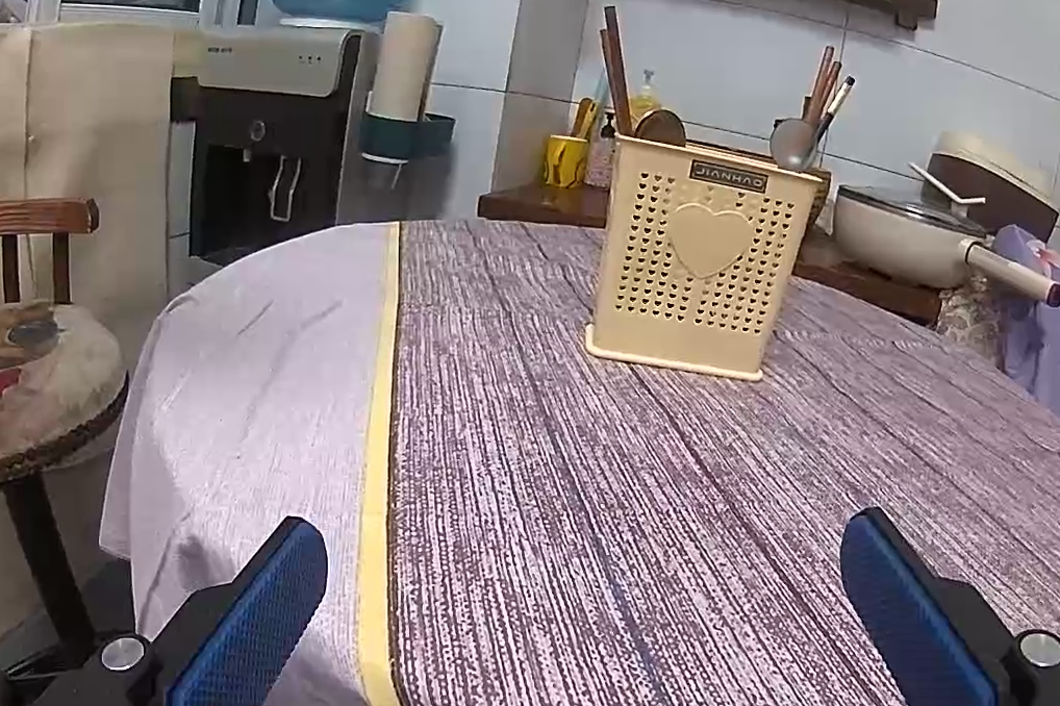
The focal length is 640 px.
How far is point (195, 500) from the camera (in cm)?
22.2
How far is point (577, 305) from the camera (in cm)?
55.1
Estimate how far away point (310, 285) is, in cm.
47.4
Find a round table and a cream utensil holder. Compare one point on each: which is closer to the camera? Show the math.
Round table: at (686, 523), depth ≈ 27.8 cm
Cream utensil holder: at (703, 255), depth ≈ 42.2 cm
Depths: 27.8 < 42.2
Answer: round table
